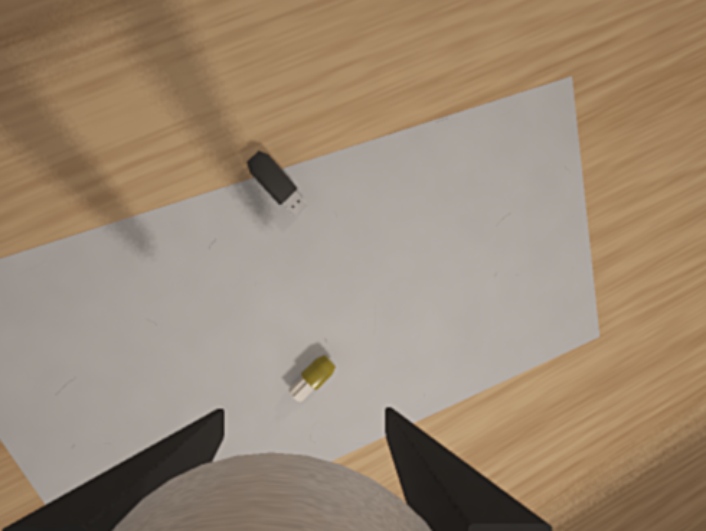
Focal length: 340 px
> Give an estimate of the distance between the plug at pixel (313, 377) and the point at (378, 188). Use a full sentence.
The vector from the plug at pixel (313, 377) to the point at (378, 188) has a length of 14.6 cm.
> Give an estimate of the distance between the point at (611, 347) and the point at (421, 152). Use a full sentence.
The vector from the point at (611, 347) to the point at (421, 152) has a length of 27.5 cm.
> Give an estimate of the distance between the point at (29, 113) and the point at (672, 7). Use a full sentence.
The vector from the point at (29, 113) to the point at (672, 7) has a length of 47.1 cm.
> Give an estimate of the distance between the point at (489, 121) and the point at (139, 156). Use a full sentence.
The vector from the point at (489, 121) to the point at (139, 156) has a length of 24.7 cm.
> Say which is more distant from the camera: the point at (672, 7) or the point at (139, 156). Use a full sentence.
Checking the point at (672, 7) against the point at (139, 156), the farther from the camera turns out to be the point at (672, 7).
